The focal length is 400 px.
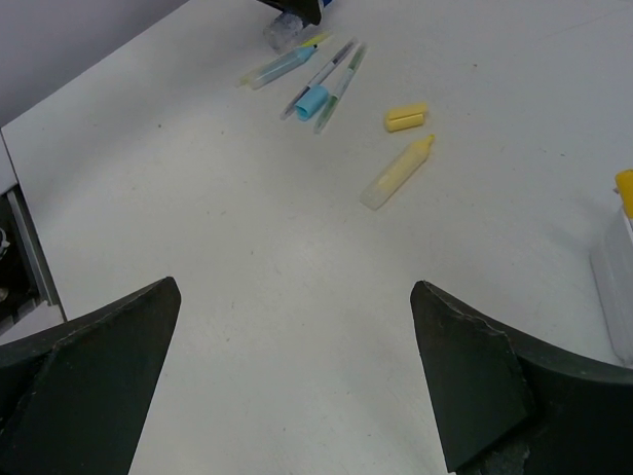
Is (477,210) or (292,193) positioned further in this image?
(292,193)

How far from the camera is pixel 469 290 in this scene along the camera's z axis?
33.8cm

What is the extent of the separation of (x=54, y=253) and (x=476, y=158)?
0.49 m

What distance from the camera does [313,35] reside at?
564 millimetres

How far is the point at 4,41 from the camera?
62.9 centimetres

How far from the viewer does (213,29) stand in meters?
0.64

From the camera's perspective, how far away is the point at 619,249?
276 millimetres

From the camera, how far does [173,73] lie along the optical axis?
60.6 centimetres

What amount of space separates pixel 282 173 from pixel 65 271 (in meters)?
0.28

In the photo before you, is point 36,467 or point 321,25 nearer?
point 36,467

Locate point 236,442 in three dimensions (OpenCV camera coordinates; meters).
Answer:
(-0.065, 0.167, 0.322)

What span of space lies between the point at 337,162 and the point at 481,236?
0.17 m

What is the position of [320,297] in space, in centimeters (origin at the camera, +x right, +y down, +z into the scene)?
(0.3, 5.5, 36.8)

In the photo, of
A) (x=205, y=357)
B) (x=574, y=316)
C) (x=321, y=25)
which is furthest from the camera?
(x=321, y=25)

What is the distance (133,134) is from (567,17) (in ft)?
1.84

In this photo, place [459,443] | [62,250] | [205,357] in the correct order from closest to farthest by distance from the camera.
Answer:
[459,443] → [205,357] → [62,250]

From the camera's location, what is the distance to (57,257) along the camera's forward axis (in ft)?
1.56

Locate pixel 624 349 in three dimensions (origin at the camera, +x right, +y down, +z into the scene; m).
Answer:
(0.212, 0.077, 0.276)

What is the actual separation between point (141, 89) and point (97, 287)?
0.33 meters

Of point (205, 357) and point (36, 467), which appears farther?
point (205, 357)

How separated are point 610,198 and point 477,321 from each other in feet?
1.08

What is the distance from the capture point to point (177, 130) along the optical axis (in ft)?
1.76

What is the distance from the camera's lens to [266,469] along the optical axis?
30.7 centimetres
